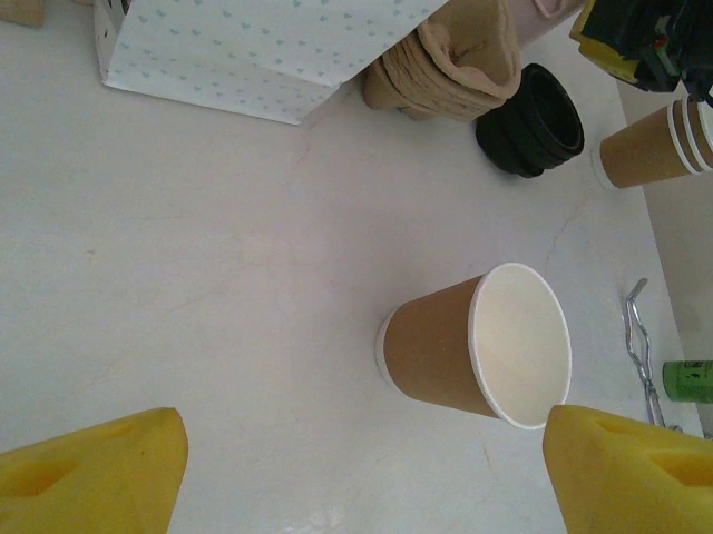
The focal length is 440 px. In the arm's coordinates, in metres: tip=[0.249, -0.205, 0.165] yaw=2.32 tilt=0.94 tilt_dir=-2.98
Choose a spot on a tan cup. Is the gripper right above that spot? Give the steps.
Tan cup: at (504, 367)
Spot straight below the gripper: (174, 411)
Error right in the picture ≈ 0.180 m
Error up in the picture ≈ 0.024 m
Picture right, in the arm's axes = (cos(yaw), sin(yaw)) = (cos(2.32), sin(2.32)) = (-0.681, 0.732)
Picture up, in the arm's axes = (-sin(yaw), cos(yaw)) = (-0.732, -0.681)
Move = error right * picture right + error up * picture up = 0.180 * (-0.681, 0.732) + 0.024 * (-0.732, -0.681) = (-0.140, 0.115) m
Goal = tip + move = (0.249, -0.205) + (-0.140, 0.115) = (0.109, -0.090) m
Distance to move = sqrt((-0.140)^2 + 0.115^2) = 0.181 m
Lined up (within 0.02 m)? 0.181 >= 0.02, so no
